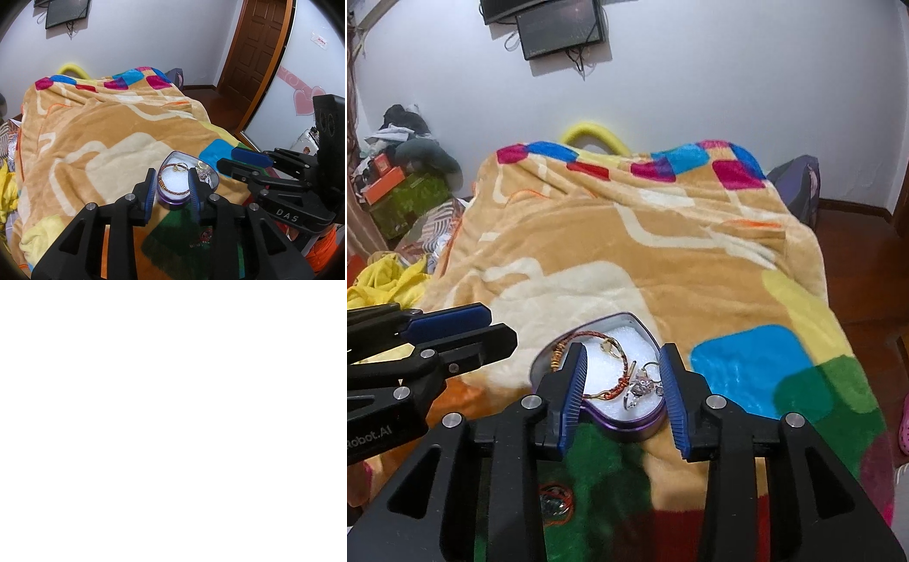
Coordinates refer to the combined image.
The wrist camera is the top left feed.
Which would the camera see as farther away: the blanket at pixel x=97, y=133 or the purple heart-shaped tin at pixel x=170, y=199?
The blanket
For this image, is the camera closer to the wooden door at pixel x=252, y=49 or not, when compared with the spot at x=130, y=196? Yes or no?
No
How far is the purple heart-shaped tin at pixel x=170, y=199 from the blanket at pixel x=97, y=133 in mm?
197 millimetres
How far is the spot at x=262, y=205 to the wooden door at pixel x=252, y=49 in mm?
1993 millimetres
Would you say the spot at x=119, y=191 lies more than 400 millimetres from where the camera is? Yes or no?
No
